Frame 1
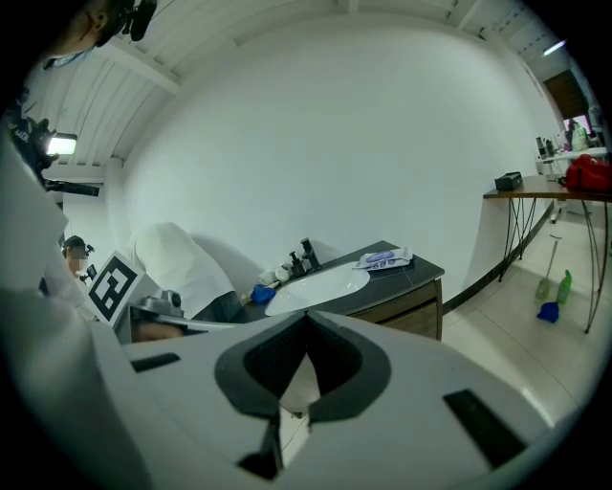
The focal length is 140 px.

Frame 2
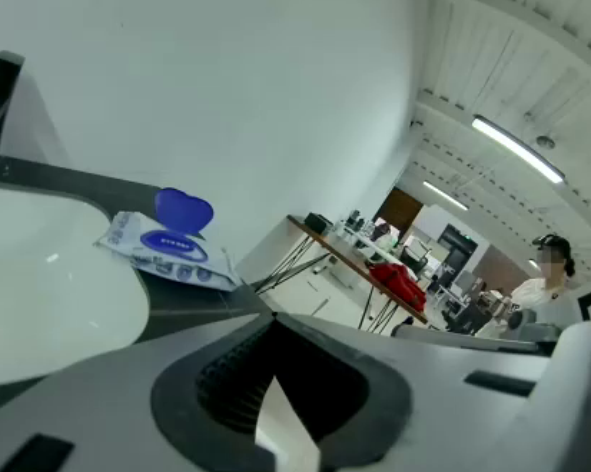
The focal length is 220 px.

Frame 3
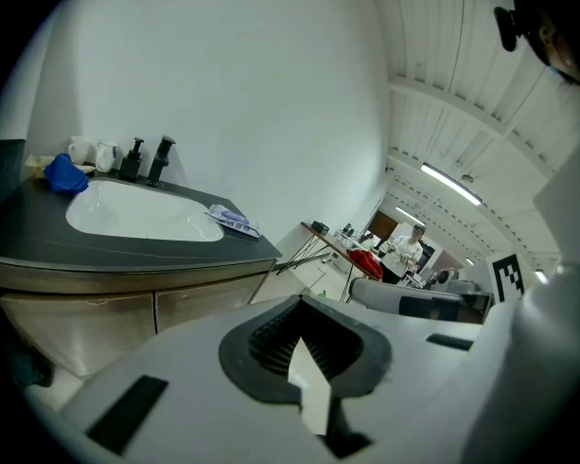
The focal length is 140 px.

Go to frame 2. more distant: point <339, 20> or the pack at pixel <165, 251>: Point <339, 20>
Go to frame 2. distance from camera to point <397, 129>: 2.658 meters
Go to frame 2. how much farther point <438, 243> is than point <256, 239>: 3.379 meters
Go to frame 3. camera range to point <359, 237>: 3.128 meters
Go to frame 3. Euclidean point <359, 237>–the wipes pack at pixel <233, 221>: 3.199 meters
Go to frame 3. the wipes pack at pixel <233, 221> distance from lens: 0.504 meters
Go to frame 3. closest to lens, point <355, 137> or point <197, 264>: Point <197, 264>
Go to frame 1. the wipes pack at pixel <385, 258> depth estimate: 0.482 meters
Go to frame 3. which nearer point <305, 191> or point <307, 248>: Point <305, 191>
